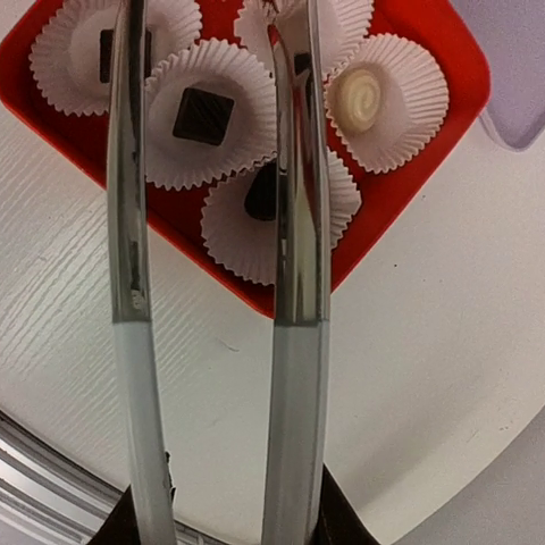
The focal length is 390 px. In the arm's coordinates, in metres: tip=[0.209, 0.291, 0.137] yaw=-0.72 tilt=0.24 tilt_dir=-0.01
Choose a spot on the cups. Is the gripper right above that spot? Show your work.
Cups: at (183, 170)
Spot straight below the gripper: (182, 292)
Offset right in the picture ≈ 0.002 m
Offset up in the picture ≈ 0.071 m
Picture right, in the arm's axes = (cos(yaw), sin(yaw)) = (cos(-0.72), sin(-0.72)) = (0.752, -0.659)
Picture up, in the arm's axes = (-sin(yaw), cos(yaw)) = (0.659, 0.752)
Move = offset right × picture right + offset up × picture up = 0.002 × (0.752, -0.659) + 0.071 × (0.659, 0.752) = (0.048, 0.052) m
Goal = tip + move = (0.209, 0.291) + (0.048, 0.052) = (0.257, 0.343) m
Distance to move = √(0.048² + 0.052²) = 0.071 m
Lined up (within 0.02 m)? 0.071 ≥ 0.02, so no
